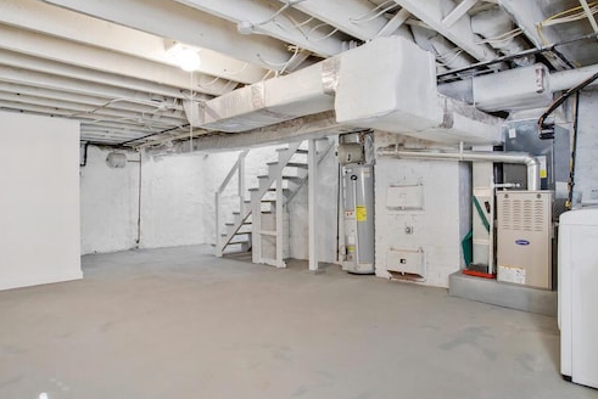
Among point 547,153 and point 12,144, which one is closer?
point 547,153

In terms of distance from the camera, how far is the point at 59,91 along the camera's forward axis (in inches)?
156

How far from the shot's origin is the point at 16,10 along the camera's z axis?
2.26 m

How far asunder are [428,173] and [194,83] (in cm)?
271

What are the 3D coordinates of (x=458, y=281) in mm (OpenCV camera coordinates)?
(1606, 825, 3618)

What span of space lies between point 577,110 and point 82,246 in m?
7.83

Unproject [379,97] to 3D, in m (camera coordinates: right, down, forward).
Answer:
(0.47, -0.60, 2.11)

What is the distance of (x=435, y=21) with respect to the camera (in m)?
2.10

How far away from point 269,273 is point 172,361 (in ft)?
8.57

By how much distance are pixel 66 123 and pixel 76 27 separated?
2.79 m

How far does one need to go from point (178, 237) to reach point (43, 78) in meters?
5.02

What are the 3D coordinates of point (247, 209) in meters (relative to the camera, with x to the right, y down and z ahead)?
(-0.81, 0.16, 5.83)

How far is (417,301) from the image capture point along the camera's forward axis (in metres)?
3.51

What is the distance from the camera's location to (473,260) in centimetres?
400

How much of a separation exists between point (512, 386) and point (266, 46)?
2741 millimetres

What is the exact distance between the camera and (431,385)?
198 centimetres

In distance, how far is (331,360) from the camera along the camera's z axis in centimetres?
228

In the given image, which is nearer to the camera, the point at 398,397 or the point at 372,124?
the point at 398,397

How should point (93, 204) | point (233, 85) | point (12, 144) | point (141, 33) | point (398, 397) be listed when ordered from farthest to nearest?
point (93, 204), point (12, 144), point (233, 85), point (141, 33), point (398, 397)

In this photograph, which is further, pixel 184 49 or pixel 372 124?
pixel 184 49

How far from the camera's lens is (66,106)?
4.47 meters

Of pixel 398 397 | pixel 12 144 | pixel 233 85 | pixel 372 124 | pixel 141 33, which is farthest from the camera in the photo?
pixel 12 144

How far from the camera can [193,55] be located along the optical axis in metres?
2.83
